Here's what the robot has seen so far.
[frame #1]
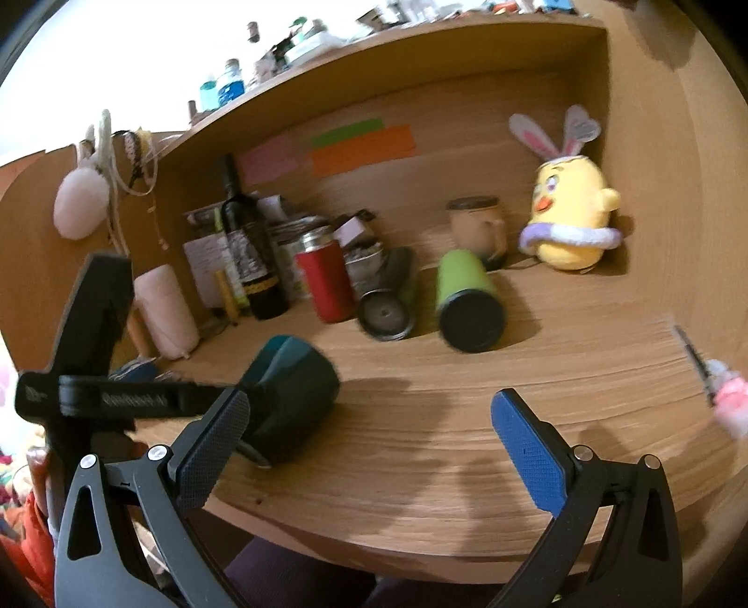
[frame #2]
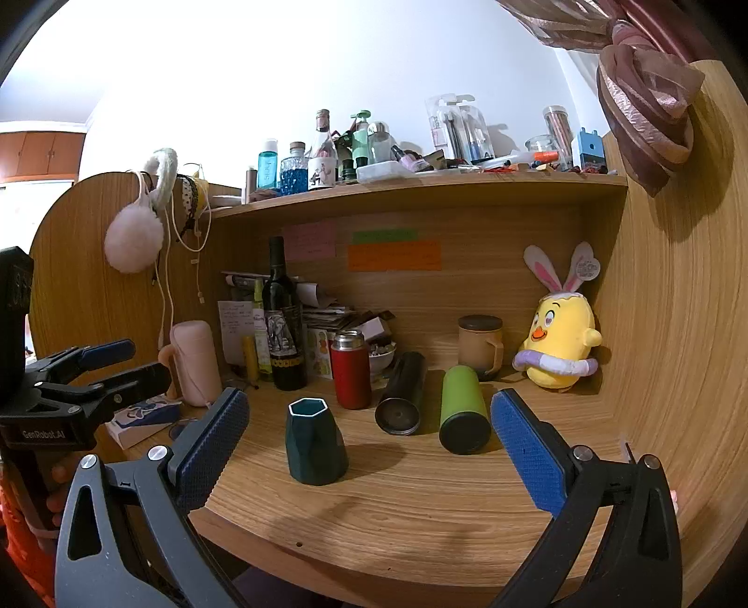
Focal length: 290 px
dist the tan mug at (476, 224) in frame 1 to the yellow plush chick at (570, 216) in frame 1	149 mm.
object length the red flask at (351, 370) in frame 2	134 mm.
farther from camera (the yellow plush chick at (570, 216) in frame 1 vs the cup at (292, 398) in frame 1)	The yellow plush chick.
